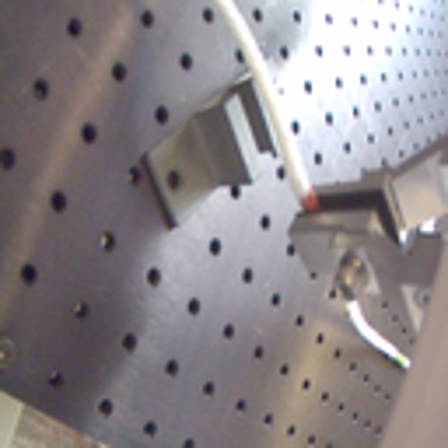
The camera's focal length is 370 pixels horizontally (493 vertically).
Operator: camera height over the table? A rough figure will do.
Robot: It's 0.15 m up.
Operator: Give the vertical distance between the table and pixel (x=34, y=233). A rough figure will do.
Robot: Its height is 0.00 m.
